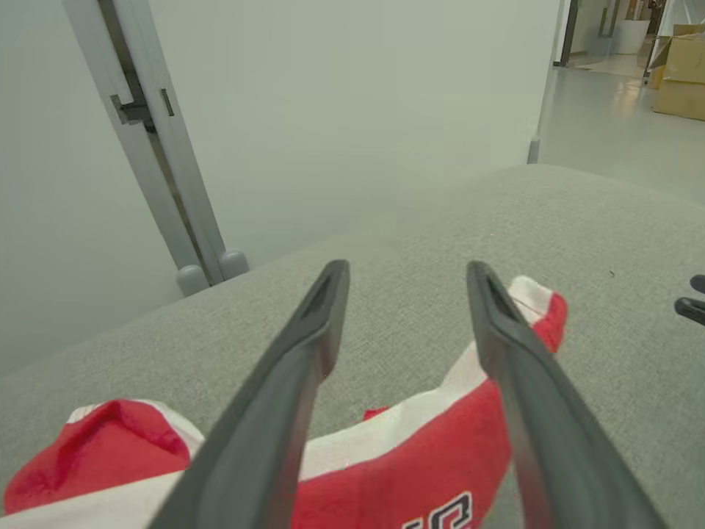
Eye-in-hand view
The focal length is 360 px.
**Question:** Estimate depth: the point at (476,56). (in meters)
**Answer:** 0.715

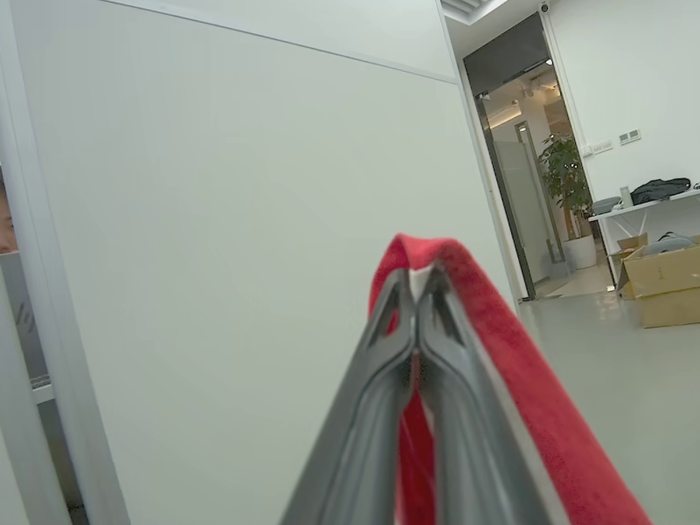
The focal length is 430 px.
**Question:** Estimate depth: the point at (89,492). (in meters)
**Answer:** 0.478

